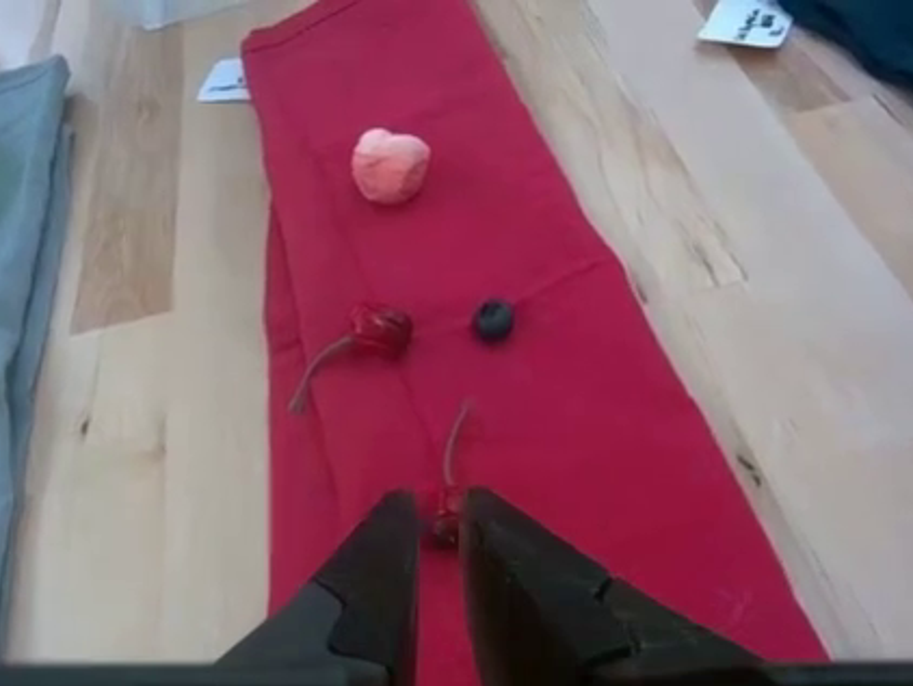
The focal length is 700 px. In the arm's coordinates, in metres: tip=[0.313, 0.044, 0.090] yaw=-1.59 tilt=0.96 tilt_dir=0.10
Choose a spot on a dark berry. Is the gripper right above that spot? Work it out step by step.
Dark berry: pixel (494, 321)
Where the gripper would land: (473, 666)
Gap right in the image ≈ 0.017 m
Gap up in the image ≈ 0.111 m
Image right, in the arm's axes = (cos(yaw), sin(yaw)) = (cos(-1.59), sin(-1.59)) = (-0.019, -1.000)
Image up, in the arm's axes = (-sin(yaw), cos(yaw)) = (1.000, -0.019)
Move = gap right · image right + gap up · image up = 0.017 · (-0.019, -1.000) + 0.111 · (1.000, -0.019) = (0.111, -0.019) m
Goal = tip + move = (0.313, 0.044) + (0.111, -0.019) = (0.424, 0.025) m
Distance to move = √(0.111² + (-0.019)²) = 0.113 m
Lined up (within 0.02 m)? 0.113 ≥ 0.02, so no
